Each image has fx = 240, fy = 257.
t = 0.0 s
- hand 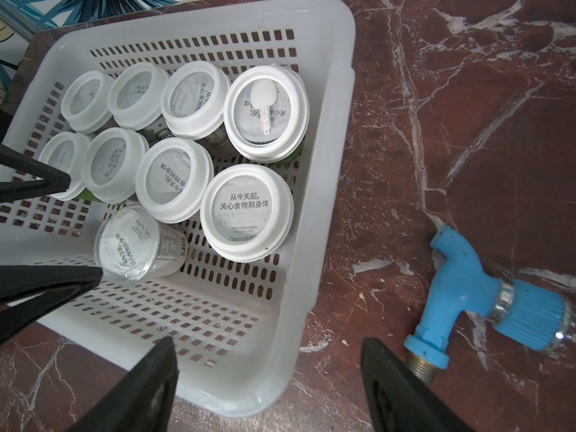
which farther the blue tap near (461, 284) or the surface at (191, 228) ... surface at (191, 228)
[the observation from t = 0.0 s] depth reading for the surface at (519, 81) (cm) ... 23.9
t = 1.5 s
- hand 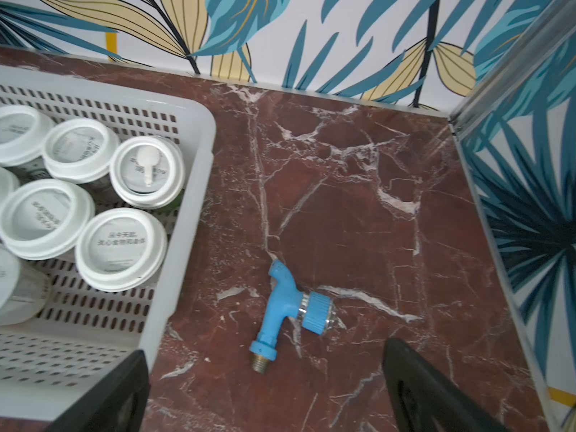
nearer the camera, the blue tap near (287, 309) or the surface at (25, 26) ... blue tap near (287, 309)
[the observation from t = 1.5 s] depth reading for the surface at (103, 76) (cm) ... 38.5
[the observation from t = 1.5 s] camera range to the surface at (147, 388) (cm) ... 8.8
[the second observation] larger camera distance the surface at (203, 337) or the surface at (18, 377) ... surface at (203, 337)
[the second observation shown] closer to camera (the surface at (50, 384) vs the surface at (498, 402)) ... surface at (50, 384)
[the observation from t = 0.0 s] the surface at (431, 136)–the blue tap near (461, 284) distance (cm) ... 13.0
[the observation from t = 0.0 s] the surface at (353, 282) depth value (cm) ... 22.9
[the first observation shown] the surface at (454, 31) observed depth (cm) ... 26.5
